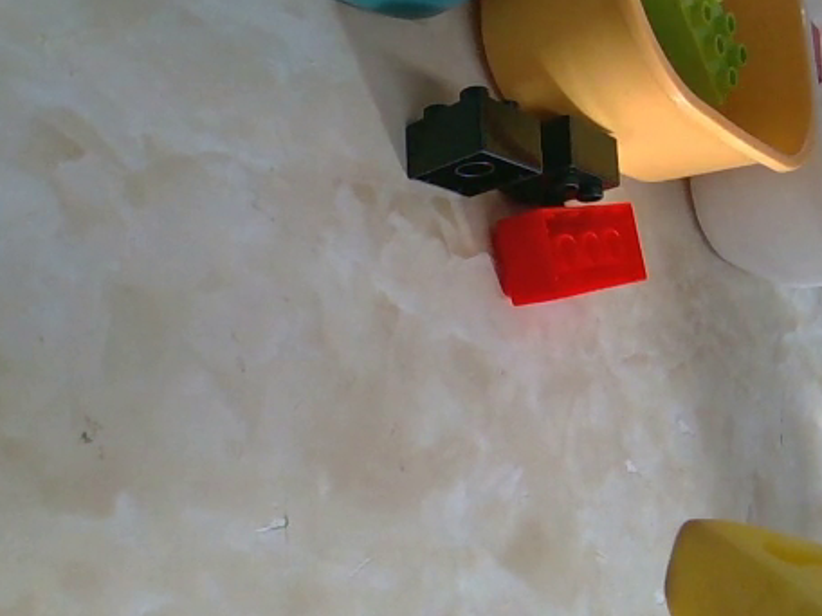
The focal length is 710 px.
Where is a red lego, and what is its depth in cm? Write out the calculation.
Position in the image: (556, 253)
Edges: (558, 207), (576, 294)
Span in the image = √((576 − 558)² + (294 − 207)²) = 89 px
Physical span ≈ 3.1 cm
Distance = focal length × physical span / span in the image = 710 × 3.1 / 89 = 24.7 cm
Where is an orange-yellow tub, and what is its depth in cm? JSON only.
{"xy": [570, 45], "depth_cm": 23.7}
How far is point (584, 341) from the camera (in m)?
0.29
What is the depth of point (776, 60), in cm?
31.7
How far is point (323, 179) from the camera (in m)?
0.21
